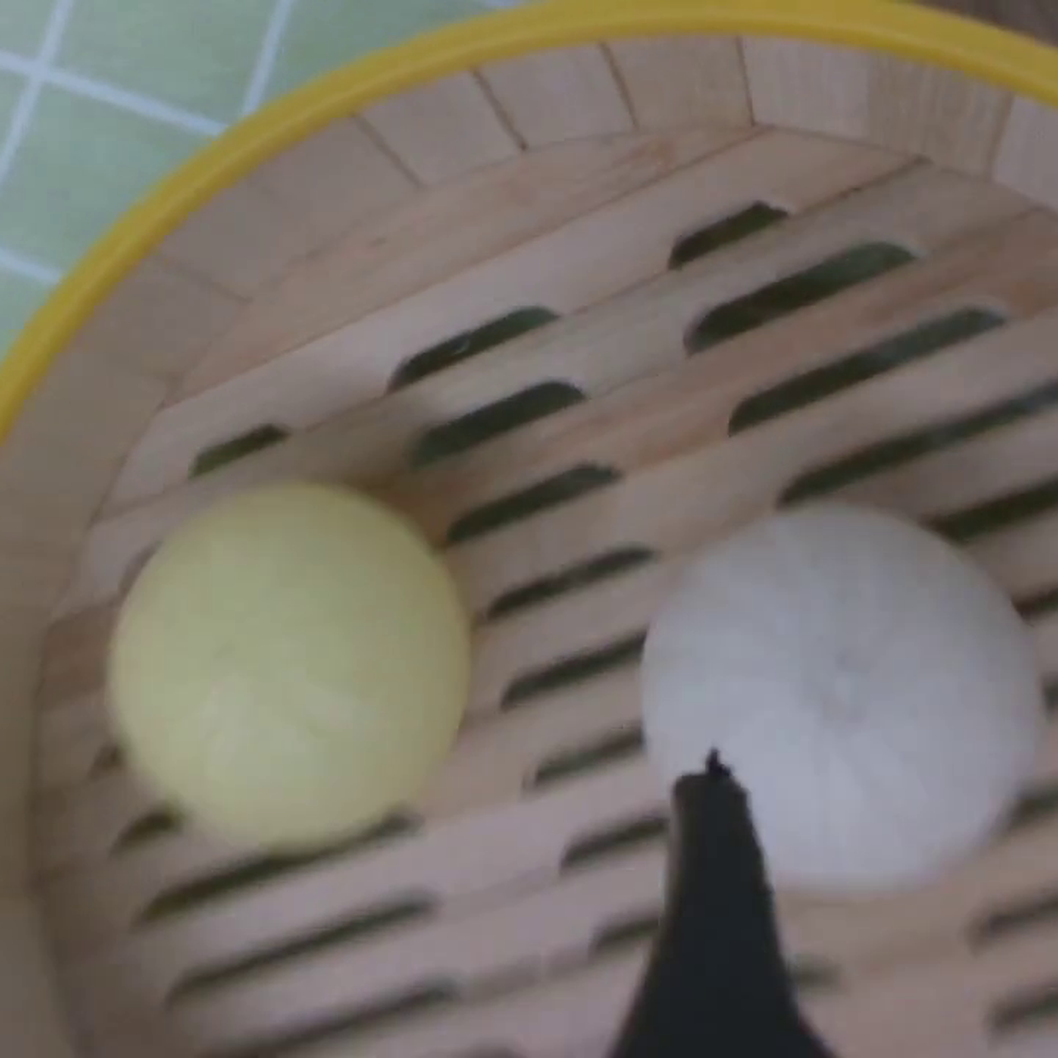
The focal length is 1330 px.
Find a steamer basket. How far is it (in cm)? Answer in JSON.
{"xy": [645, 269], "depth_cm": 20.7}
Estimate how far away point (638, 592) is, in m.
0.206
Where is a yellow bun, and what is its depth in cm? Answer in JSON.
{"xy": [293, 637], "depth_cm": 18.4}
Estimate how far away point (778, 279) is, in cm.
20.2
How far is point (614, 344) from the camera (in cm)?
20.8
